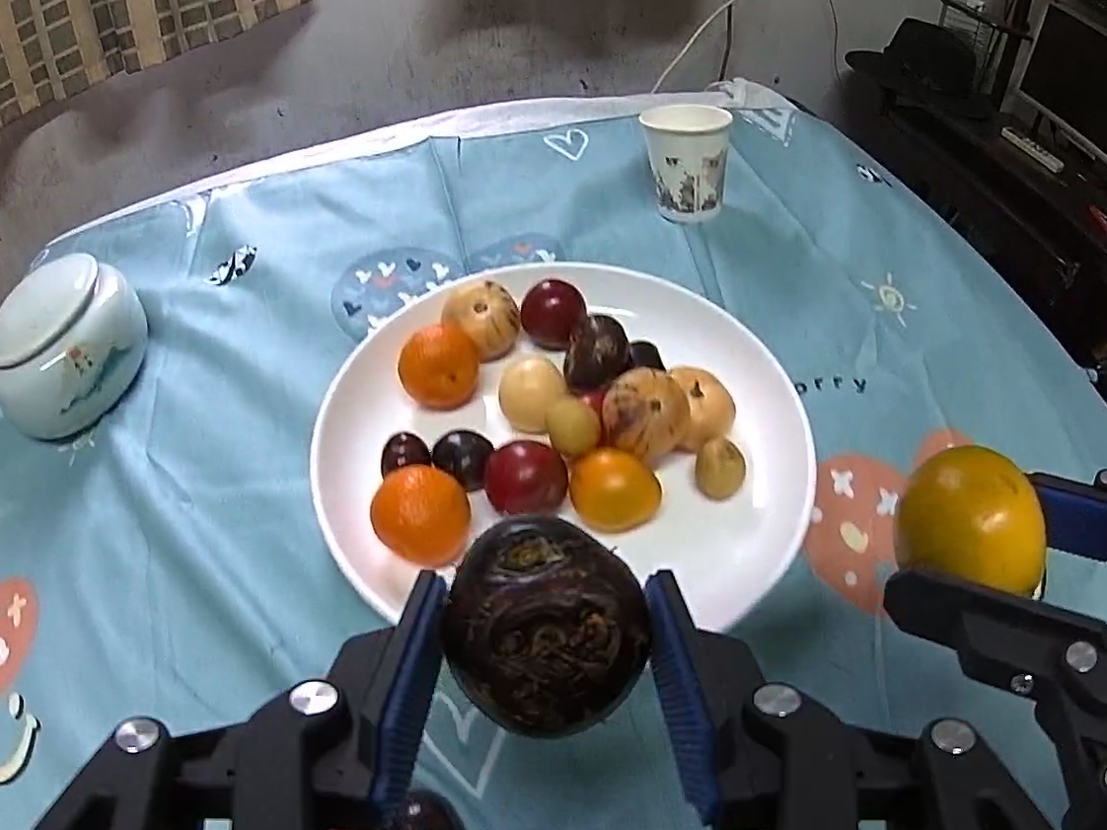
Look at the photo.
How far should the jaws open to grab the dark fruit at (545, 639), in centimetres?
4 cm
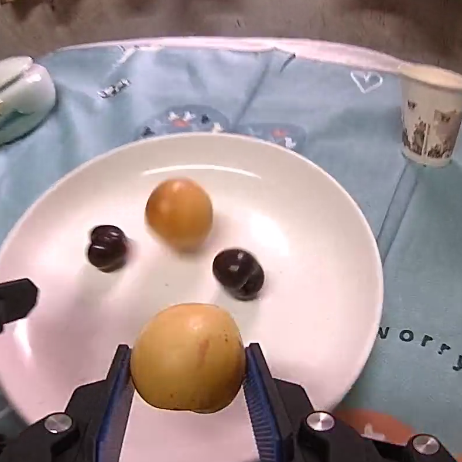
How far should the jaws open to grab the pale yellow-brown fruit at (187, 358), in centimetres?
3 cm
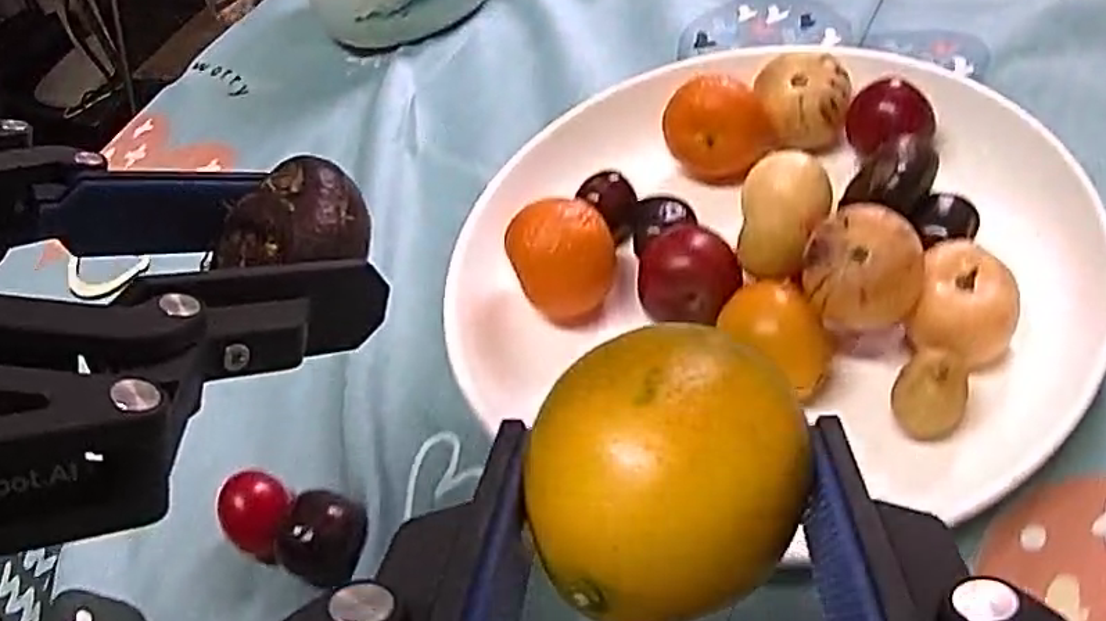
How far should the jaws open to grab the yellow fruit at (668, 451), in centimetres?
4 cm
